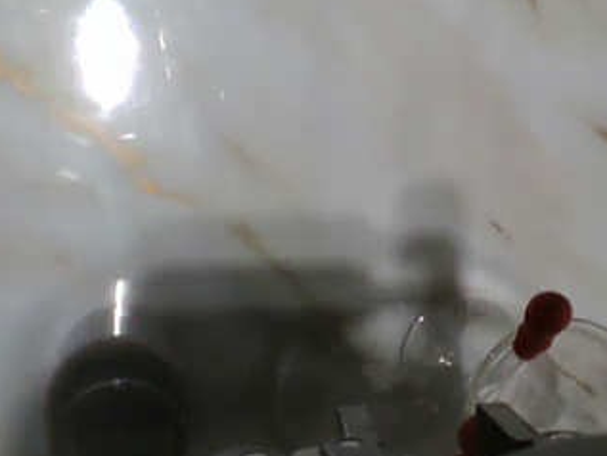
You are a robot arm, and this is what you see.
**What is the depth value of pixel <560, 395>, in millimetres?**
~412 millimetres.

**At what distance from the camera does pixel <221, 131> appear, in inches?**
~14.6 inches.

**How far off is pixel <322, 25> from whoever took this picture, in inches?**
~14.8 inches.

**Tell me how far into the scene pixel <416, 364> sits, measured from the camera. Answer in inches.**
~15.7 inches.

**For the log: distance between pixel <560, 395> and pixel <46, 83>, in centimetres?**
~27.2 centimetres.

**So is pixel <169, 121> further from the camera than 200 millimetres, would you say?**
Yes.

